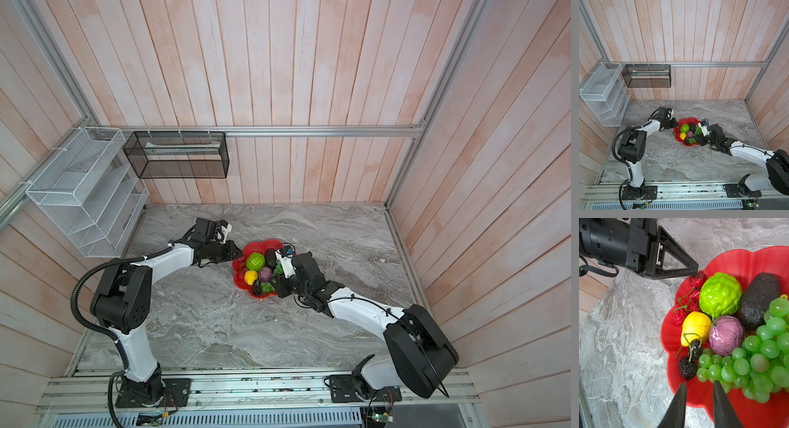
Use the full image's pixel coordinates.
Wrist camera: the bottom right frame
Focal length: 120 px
From the wrist camera view, how far is the dark avocado at (760, 300) from the fingertips in metres? Digits only.
0.128
What's the spacing between the jaw tips and the purple fruit at (725, 338) in metres? Digits only.
0.080
Estimate the distance from the fingertips to the lime-green ball at (720, 294). [metres] Digits only.
0.117
How far must I push the gripper forward so the fingertips line up with the lemon at (695, 325) in metres? Digits only.
0.102
Compute the lateral displacement of the lemon at (695, 325) from the center of the fingertips. [metres] Digits only. Count right as positive.
-0.003
